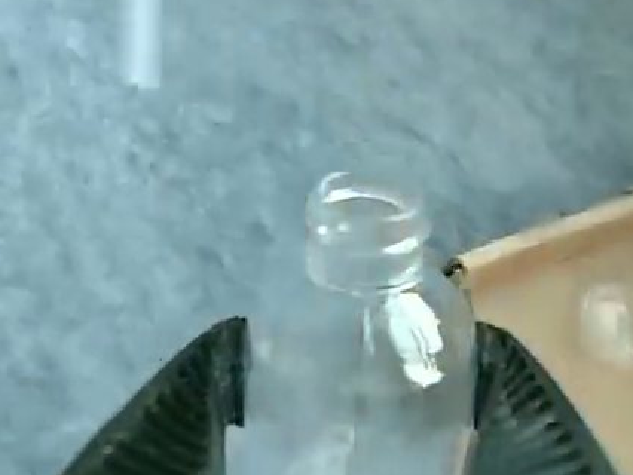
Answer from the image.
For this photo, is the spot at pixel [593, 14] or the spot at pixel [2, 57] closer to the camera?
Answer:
the spot at pixel [2, 57]
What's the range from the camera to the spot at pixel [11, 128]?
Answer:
about 241 mm
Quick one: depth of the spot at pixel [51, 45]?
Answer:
about 256 mm
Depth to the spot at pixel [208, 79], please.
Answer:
about 262 mm
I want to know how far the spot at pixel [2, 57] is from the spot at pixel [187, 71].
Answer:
about 64 mm
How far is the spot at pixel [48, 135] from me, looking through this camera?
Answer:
about 242 mm
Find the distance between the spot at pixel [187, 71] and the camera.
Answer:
about 262 mm
